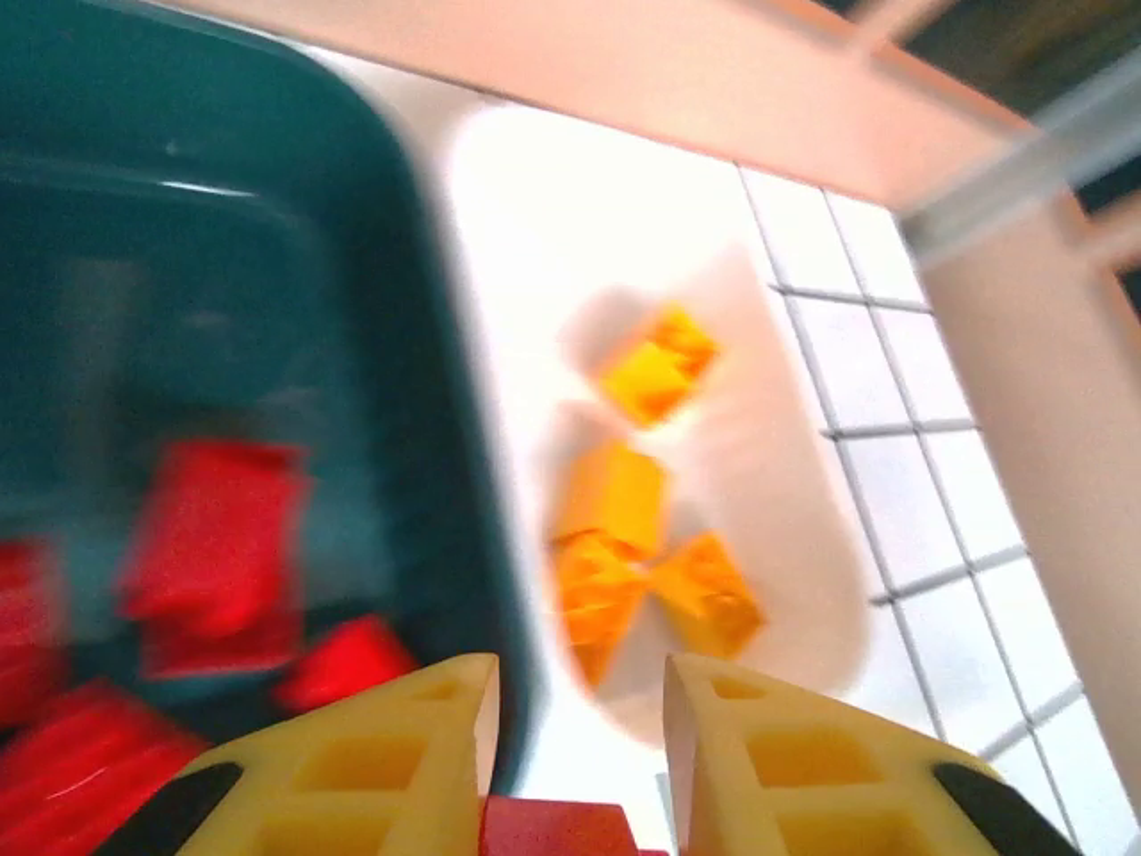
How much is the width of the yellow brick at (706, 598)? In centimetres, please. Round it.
4 centimetres wide.
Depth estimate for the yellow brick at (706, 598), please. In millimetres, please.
I'd estimate 294 millimetres.
